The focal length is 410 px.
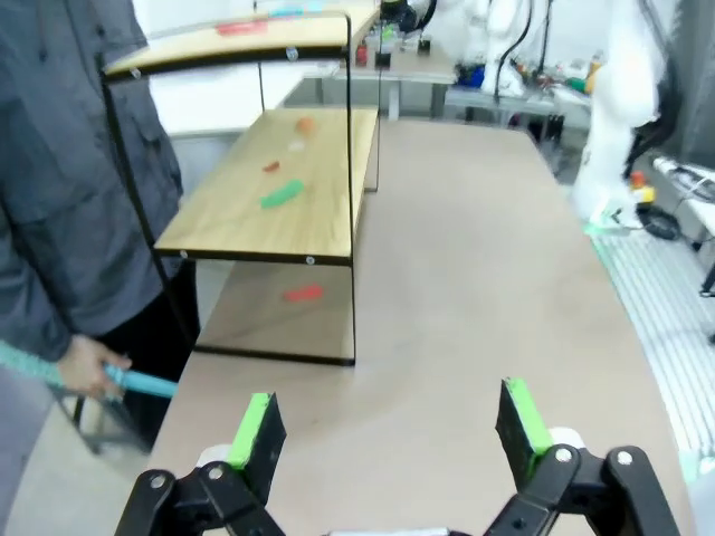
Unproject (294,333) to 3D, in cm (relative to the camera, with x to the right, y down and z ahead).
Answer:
(-8.3, 7.3, 50.0)

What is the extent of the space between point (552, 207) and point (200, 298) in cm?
149.6

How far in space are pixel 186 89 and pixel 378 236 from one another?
4.112 feet

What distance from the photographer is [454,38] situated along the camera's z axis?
121.53 inches

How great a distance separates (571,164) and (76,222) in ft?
10.697

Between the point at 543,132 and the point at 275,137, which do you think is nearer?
the point at 275,137

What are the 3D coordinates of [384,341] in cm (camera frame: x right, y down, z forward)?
(2.9, 8.1, 49.0)

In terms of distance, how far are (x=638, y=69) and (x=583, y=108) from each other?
4.573 feet

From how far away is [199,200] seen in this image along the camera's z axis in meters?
0.434

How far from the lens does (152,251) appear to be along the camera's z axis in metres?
0.372

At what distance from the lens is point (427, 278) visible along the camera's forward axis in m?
0.574

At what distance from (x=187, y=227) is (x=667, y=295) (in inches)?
37.82

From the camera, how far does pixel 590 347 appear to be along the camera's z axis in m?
0.474

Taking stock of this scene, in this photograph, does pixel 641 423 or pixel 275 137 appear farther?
pixel 275 137

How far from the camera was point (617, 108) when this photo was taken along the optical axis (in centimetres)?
71.2

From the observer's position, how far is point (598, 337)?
0.485m

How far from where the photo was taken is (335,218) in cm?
40.2

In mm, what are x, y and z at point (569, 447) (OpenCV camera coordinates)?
(55, 45, 91)

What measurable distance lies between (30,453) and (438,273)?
1.623m

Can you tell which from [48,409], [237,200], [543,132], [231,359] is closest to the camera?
[237,200]

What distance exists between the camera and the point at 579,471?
0.282ft

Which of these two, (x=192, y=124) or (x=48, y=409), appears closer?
(x=192, y=124)

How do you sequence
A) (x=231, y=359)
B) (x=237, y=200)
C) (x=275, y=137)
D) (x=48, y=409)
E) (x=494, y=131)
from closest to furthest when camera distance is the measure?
1. (x=237, y=200)
2. (x=231, y=359)
3. (x=275, y=137)
4. (x=494, y=131)
5. (x=48, y=409)
